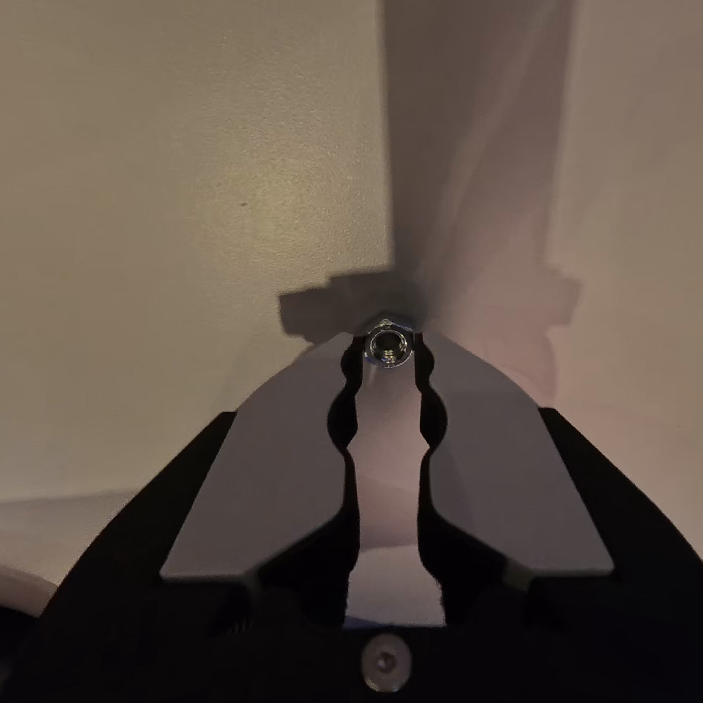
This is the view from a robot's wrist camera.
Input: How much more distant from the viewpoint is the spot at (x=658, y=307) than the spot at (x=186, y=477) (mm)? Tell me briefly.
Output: By about 58 millimeters.
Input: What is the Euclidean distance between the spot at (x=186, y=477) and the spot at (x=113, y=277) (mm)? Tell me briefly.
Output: approx 88 millimeters
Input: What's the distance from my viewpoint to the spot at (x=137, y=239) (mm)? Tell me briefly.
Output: It's 138 millimeters away.
